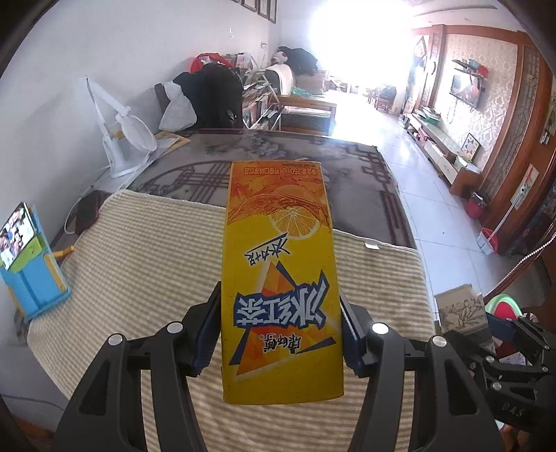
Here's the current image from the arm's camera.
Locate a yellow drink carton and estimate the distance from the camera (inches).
column 278, row 278, 4 inches
